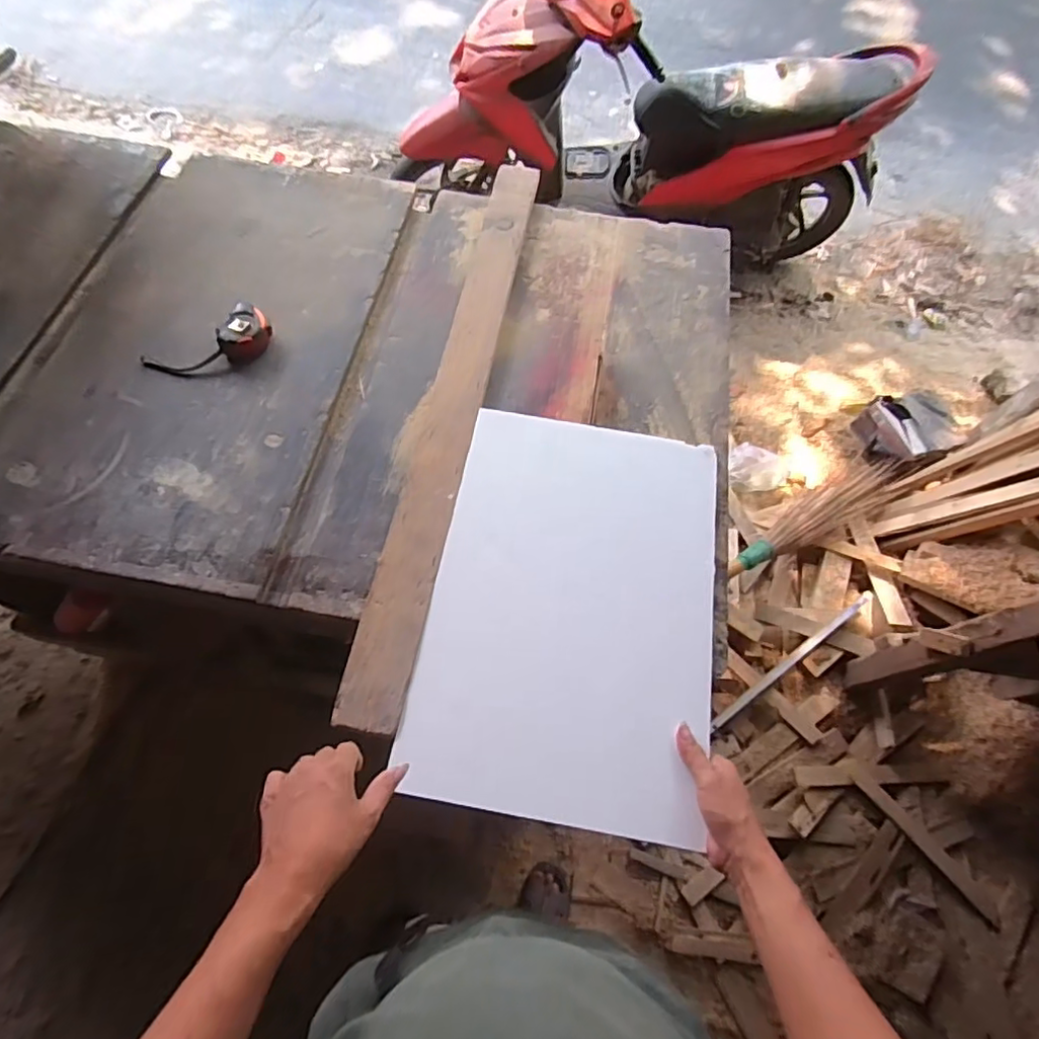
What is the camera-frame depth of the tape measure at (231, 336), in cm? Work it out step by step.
Edge pixels: (147, 368), (258, 307)
Real span across the view ≈ 18.4 cm
Span in the image = √((258 − 147)² + (368 − 307)²) = 127 px
Focal length ≈ 590 px
Depth = focal length × real span / span in the image = 590 × 18.4 / 127 = 85.5 cm
